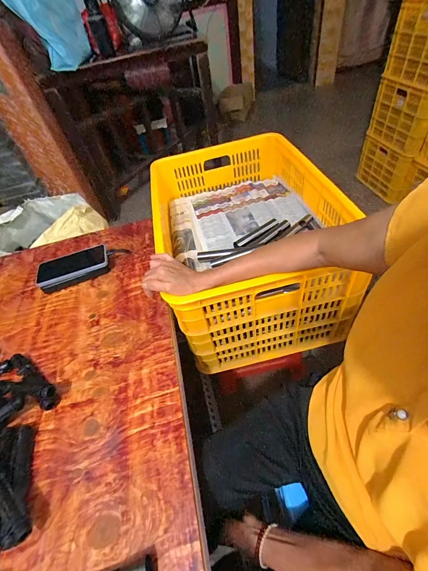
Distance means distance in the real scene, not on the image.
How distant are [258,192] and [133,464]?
79.0cm

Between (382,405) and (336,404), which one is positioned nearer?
(382,405)

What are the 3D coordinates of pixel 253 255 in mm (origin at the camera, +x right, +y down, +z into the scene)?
(68, -51, 465)

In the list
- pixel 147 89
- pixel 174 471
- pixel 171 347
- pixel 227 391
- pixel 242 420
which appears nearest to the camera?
pixel 174 471

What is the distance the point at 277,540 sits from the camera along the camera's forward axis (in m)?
0.421

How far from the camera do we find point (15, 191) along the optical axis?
147.6cm

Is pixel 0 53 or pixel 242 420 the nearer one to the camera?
pixel 242 420

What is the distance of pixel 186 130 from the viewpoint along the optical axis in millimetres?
2477

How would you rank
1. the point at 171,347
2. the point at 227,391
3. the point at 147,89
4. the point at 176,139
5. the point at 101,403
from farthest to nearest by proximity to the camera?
the point at 176,139, the point at 147,89, the point at 227,391, the point at 171,347, the point at 101,403

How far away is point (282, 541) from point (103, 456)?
1.001 ft

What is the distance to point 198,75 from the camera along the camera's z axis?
1.775 metres

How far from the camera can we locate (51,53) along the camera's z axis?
4.442 ft

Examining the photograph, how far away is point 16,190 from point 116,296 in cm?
133.3

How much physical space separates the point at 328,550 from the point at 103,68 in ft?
7.359

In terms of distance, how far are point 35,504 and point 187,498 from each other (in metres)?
0.207

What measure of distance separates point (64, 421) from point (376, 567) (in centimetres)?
46.6

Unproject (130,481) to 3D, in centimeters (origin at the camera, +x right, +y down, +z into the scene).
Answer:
(-11.5, 27.0, 37.3)

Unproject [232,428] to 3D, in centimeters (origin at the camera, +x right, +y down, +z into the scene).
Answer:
(6.5, 49.6, 94.3)

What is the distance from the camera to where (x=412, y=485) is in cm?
22.9

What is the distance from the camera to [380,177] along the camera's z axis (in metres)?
1.579

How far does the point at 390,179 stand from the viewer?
1.511 m

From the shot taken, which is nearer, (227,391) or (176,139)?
(227,391)

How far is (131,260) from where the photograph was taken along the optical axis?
2.226 ft
